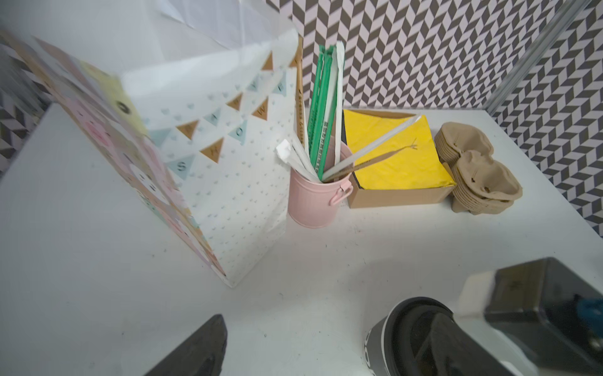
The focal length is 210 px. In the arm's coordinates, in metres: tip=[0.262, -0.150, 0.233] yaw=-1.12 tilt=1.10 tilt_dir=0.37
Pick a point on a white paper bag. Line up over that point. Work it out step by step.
White paper bag: at (212, 146)
Going straight down, the gripper lands at: (293, 356)
Gap right in the picture ≈ -0.072 m
Gap up in the picture ≈ 0.093 m
Picture right, in the arm's axes = (cos(yaw), sin(yaw)) = (cos(-1.12), sin(-1.12)) = (0.436, -0.900)
Picture up, in the arm's axes = (-sin(yaw), cos(yaw)) = (0.900, 0.436)
Move = gap right × picture right + gap up × picture up = -0.072 × (0.436, -0.900) + 0.093 × (0.900, 0.436) = (0.052, 0.105) m
Target = tip + move = (0.262, -0.150) + (0.052, 0.105) = (0.314, -0.045) m
Distance to move = √(0.052² + 0.105²) = 0.117 m
Lined up to begin with (within 0.02 m)? 0.117 ≥ 0.02, so no
